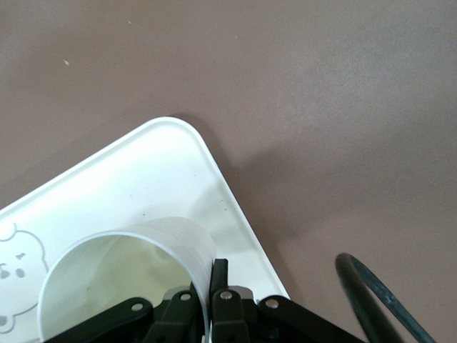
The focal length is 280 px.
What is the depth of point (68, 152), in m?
0.25
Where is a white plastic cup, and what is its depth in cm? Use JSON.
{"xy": [150, 259], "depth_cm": 20.5}
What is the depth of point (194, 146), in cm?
22.9
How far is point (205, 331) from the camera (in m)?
0.12
